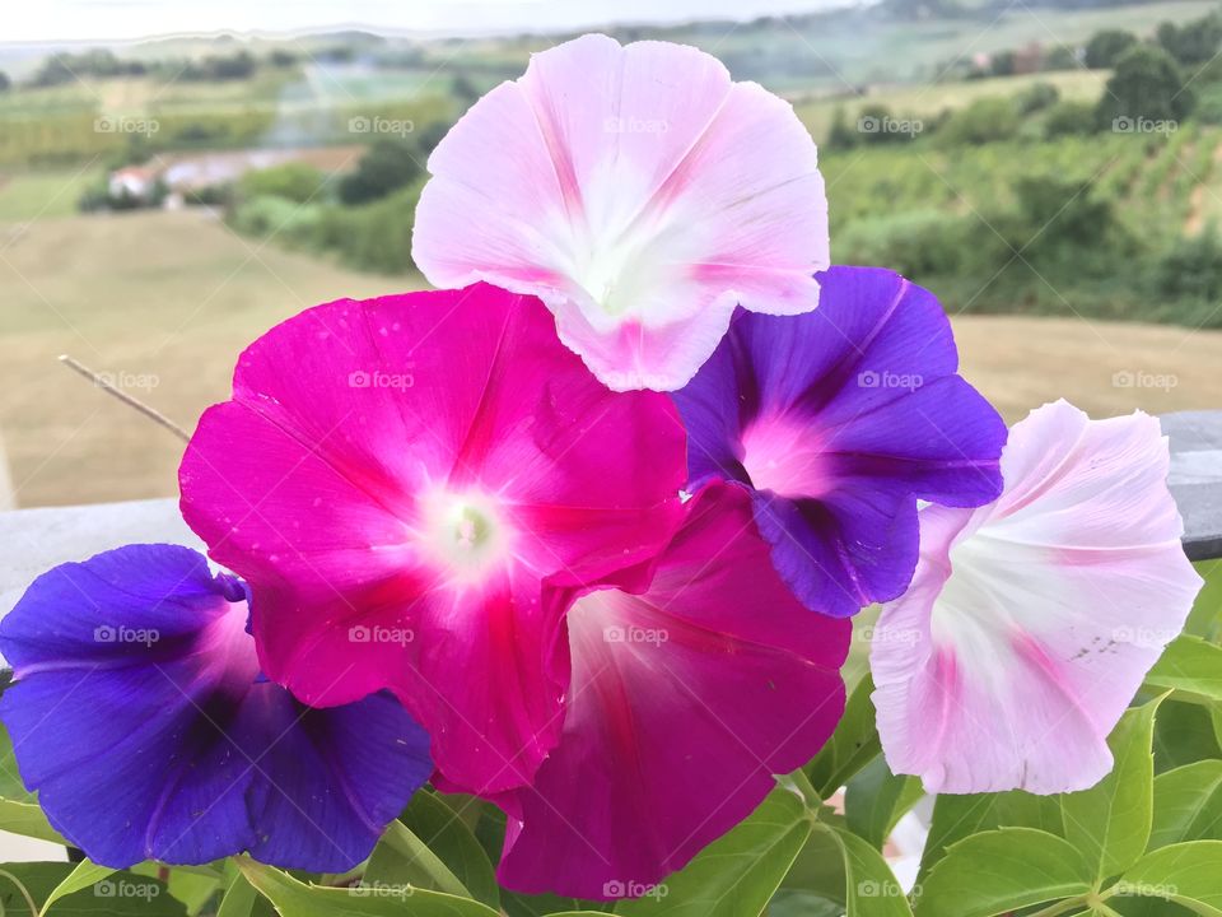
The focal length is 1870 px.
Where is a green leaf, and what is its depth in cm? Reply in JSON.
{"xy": [1116, 799], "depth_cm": 29.3}
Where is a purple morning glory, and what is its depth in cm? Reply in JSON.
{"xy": [843, 433], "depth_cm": 26.9}
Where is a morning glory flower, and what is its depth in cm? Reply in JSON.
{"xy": [428, 510], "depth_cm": 25.5}
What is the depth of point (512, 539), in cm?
25.4
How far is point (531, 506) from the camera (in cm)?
25.4
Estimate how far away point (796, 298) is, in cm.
25.4
